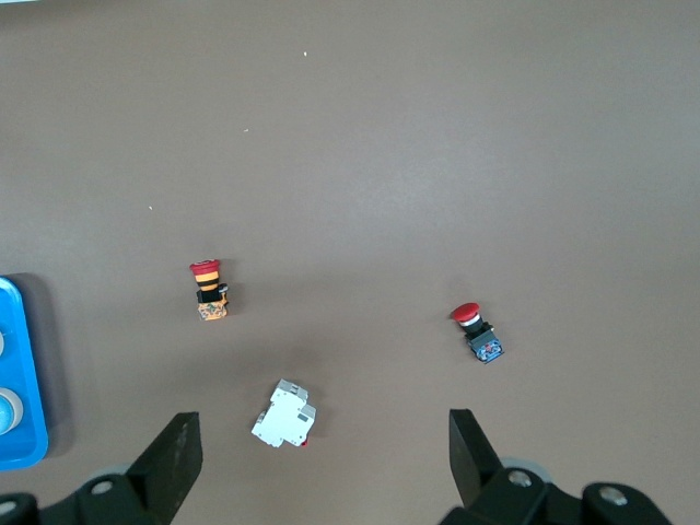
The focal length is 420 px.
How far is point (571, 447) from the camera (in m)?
0.612
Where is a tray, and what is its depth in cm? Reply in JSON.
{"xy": [25, 360], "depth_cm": 55.6}
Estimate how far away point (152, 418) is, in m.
0.598
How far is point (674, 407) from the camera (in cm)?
60.7
